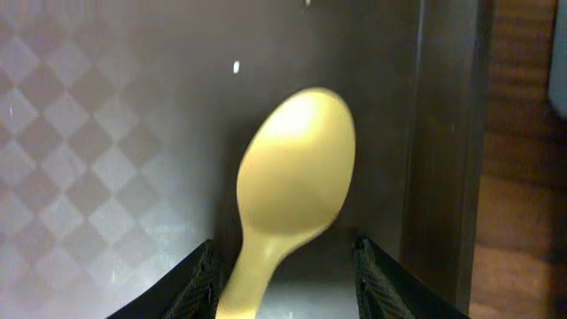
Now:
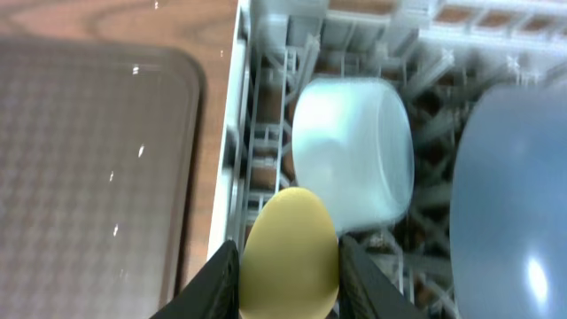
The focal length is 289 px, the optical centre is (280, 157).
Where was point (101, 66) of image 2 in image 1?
out of view
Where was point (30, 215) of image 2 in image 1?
[42, 170]
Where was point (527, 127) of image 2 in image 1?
out of view
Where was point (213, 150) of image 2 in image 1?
out of view
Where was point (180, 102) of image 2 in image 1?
out of view
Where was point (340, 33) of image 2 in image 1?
out of view
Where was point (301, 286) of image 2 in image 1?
moved
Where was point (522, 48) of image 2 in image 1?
out of view
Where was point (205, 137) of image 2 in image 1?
out of view
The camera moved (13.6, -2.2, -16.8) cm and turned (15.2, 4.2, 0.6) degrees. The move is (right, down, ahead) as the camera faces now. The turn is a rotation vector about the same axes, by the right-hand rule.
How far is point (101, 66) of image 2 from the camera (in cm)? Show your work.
Same point in image 1: out of view, so can't triangulate
Depth by eye ≈ 29.6 cm
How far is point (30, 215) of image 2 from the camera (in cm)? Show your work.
Same point in image 1: (42, 170)
Lens distortion: small
With the camera's turn undone = (42, 170) rotated by (-15.2, -4.2, -0.6) degrees = (-9, 256)
Parallax in y = 256 − 215 = 41 px
Pixels from centre = 256 − 157 = 99 px
Depth = (focal length × move down − pixels from centre × move ahead) / parallax = (289 × (-2.2) − 99 × (-16.8)) / 41 = (-635.8 − (-1663.2)) / 41 = 1027.4 / 41 = 25.1 cm
